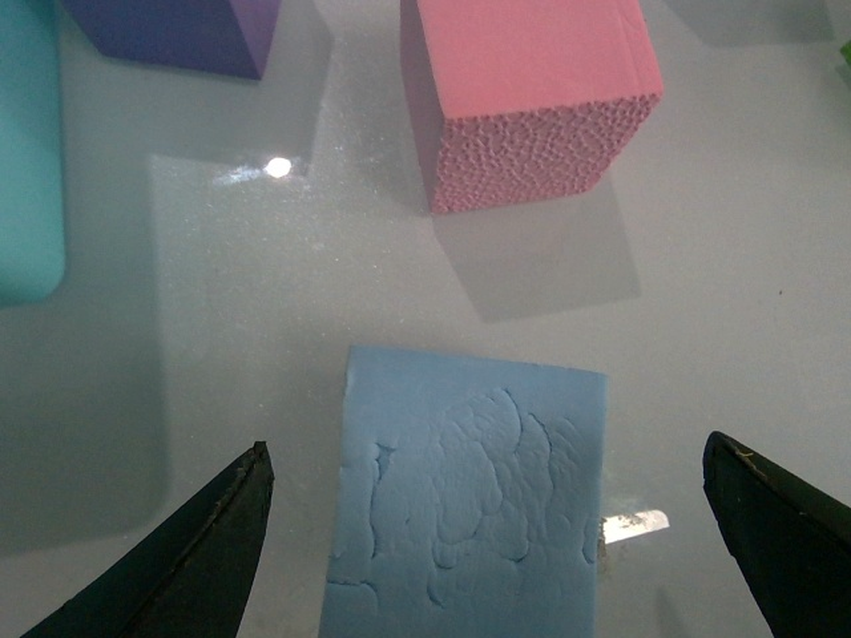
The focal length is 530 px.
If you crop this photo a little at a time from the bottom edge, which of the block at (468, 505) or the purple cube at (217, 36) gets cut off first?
the block
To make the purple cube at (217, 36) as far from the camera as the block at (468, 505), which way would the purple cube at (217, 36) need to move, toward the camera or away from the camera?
toward the camera
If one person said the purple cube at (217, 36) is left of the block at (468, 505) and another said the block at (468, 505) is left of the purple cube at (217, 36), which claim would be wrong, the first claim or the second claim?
the second claim
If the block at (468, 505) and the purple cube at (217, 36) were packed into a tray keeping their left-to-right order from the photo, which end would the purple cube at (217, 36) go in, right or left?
left
